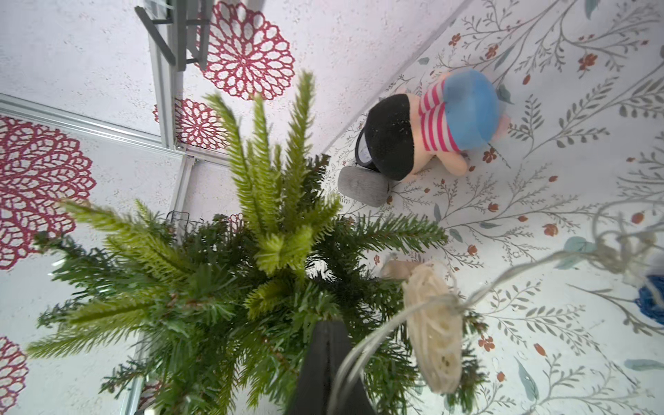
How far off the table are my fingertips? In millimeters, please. 242 mm
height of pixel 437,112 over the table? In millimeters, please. 75 mm
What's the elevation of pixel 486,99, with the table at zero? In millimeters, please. 49 mm
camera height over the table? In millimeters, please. 296 mm
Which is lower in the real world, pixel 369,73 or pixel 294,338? Pixel 369,73
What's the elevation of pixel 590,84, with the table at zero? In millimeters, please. 0 mm
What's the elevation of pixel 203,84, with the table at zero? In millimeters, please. 344 mm
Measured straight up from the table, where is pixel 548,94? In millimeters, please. 0 mm
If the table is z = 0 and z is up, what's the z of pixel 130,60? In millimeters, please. 478 mm
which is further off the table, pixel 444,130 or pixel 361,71 Pixel 444,130
